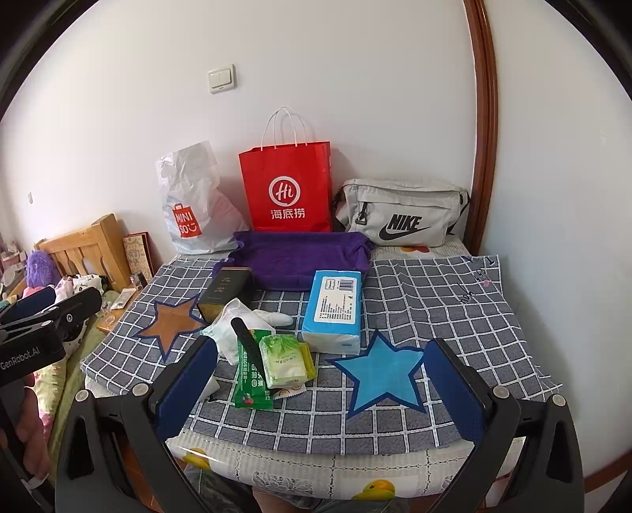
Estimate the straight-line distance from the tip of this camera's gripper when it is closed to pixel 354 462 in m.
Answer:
0.239

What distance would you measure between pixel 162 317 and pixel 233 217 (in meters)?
0.339

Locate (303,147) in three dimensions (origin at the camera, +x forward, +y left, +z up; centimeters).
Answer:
(55.3, 4.5, 30.3)

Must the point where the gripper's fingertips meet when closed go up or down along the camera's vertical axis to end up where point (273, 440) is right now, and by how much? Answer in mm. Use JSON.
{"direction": "down", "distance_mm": 192}

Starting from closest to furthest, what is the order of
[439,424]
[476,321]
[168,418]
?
[168,418] → [439,424] → [476,321]

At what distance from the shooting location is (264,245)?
0.683m

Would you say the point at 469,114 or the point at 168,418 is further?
the point at 469,114

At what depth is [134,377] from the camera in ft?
1.064

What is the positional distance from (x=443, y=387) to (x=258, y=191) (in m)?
0.641

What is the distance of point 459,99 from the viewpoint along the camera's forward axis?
52.4 centimetres

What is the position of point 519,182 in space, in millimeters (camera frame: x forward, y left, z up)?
(462, -536, 234)

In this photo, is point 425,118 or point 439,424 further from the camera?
point 425,118

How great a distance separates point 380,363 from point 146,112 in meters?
1.040

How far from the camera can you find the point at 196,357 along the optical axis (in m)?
0.087

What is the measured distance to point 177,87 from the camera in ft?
1.743

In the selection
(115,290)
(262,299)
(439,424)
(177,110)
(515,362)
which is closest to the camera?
(439,424)

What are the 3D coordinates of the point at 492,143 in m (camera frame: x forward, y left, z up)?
(0.532, -0.524, 0.383)

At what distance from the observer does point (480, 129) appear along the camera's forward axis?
0.543 m

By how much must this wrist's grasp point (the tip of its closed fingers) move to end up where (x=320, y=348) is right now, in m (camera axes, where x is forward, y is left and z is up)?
(0.249, 0.002, -0.092)

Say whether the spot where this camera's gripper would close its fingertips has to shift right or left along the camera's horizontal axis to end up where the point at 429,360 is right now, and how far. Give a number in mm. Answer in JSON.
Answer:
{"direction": "right", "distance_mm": 50}

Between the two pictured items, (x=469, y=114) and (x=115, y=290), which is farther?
(x=115, y=290)

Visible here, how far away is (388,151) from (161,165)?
0.651 metres

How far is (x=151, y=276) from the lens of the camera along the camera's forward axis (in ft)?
2.911

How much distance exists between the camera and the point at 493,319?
396 millimetres

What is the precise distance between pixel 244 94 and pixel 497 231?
0.881 m

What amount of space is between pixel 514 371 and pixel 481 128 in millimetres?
681

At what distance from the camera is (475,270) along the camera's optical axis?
53.2cm
